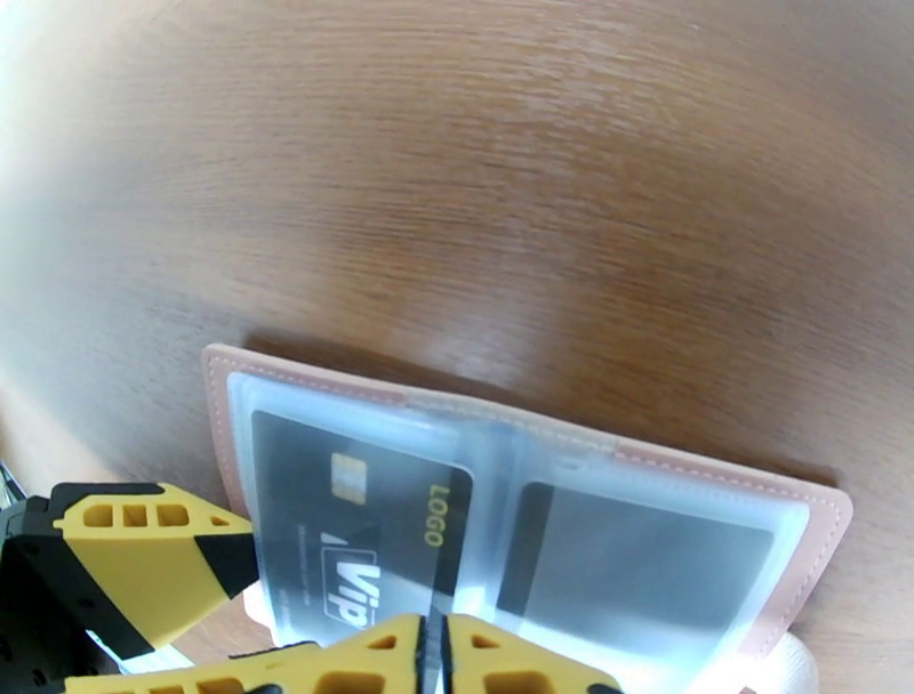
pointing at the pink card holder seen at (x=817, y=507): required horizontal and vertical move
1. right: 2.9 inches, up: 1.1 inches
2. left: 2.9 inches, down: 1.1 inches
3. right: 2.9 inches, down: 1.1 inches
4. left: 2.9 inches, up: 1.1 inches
1
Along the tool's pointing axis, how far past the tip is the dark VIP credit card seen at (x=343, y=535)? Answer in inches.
0.8 inches
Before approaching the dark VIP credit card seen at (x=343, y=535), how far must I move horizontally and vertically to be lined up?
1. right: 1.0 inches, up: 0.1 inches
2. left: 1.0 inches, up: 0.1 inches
2
